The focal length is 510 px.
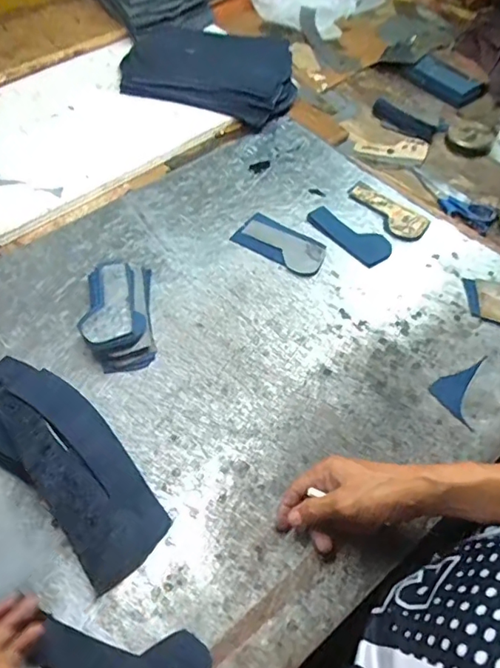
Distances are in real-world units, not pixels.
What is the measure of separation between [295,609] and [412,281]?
439mm

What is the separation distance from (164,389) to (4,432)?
0.176 meters

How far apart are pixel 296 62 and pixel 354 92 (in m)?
0.150

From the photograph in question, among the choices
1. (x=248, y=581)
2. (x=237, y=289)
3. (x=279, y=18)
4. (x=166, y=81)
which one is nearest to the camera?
(x=248, y=581)

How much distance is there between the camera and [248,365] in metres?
0.624

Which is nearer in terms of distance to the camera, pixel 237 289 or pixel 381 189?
pixel 237 289

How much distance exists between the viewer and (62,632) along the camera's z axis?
0.460m

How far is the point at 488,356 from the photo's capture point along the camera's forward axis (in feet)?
2.042

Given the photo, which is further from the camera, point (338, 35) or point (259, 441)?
point (338, 35)

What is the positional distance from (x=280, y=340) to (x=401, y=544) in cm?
27.0

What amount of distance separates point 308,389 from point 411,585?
24.2 centimetres

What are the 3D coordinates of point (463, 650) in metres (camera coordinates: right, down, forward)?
(0.133, 0.197, 0.317)

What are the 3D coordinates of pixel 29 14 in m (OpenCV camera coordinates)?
(-0.410, -0.594, 0.947)

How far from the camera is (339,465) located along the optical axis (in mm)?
486

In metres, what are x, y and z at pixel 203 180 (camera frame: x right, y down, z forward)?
(-0.076, -0.247, 0.817)

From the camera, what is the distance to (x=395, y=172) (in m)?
0.863

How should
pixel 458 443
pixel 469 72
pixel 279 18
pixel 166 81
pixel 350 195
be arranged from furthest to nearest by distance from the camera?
pixel 279 18 > pixel 469 72 > pixel 166 81 > pixel 350 195 > pixel 458 443

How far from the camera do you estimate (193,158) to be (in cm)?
87.0

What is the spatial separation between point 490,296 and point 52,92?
2.628ft

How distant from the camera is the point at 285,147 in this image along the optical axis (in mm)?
870

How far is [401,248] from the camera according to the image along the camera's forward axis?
0.738m

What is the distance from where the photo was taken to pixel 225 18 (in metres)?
1.106
